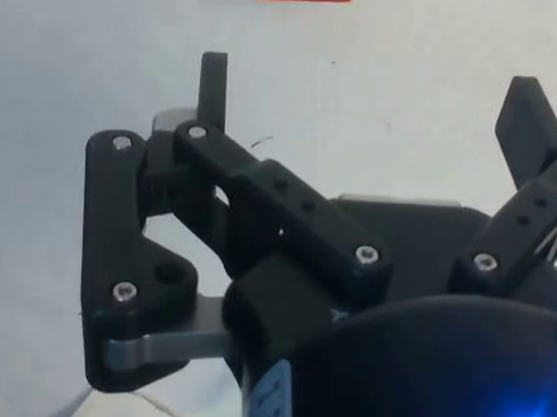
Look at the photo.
the spot at [56, 69]/the spot at [44, 295] farther from lens	The spot at [44, 295]
nearest to cam (the spot at [24, 15]|the spot at [192, 368])	The spot at [24, 15]
the spot at [263, 71] camera depth	18 in
camera range to the spot at [67, 173]	20 in
measured depth of the spot at [0, 291]	23 in
